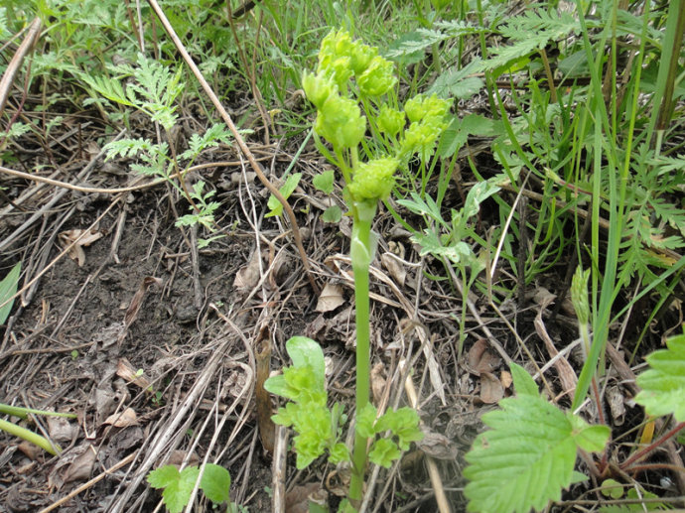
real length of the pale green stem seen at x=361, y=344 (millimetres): 126
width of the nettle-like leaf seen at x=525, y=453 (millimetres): 41
